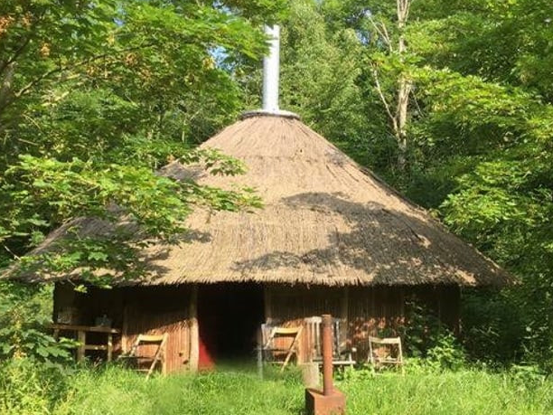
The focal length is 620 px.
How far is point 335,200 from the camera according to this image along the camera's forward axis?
1191 centimetres

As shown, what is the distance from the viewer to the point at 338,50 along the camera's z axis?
2473 centimetres

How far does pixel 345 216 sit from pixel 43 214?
5.54 metres

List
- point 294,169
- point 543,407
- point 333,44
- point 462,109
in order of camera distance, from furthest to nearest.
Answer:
1. point 333,44
2. point 294,169
3. point 462,109
4. point 543,407

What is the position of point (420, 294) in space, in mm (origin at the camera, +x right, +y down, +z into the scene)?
(2654, 1597, 11431)

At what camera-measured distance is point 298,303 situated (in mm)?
10794

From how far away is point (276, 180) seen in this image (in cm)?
1237

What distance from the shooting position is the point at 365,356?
1076 cm

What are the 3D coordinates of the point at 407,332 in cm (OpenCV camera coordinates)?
(227, 217, 1079)

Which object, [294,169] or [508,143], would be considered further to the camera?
[294,169]

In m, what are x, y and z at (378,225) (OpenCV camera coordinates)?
(1.85, 0.33, 11.32)

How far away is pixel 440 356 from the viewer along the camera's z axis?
31.6 ft

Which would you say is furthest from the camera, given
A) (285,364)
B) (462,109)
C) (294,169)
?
(294,169)

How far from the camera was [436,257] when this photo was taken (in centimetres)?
1078

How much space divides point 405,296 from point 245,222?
3.17 meters

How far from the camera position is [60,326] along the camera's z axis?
1033 centimetres

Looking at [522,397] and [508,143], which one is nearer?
[522,397]

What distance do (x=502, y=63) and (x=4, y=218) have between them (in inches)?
313

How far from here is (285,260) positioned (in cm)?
1003

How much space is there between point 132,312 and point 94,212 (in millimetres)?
4536

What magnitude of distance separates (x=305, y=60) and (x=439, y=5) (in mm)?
13265

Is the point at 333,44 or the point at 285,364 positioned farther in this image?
the point at 333,44

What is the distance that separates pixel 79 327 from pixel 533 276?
7578 mm
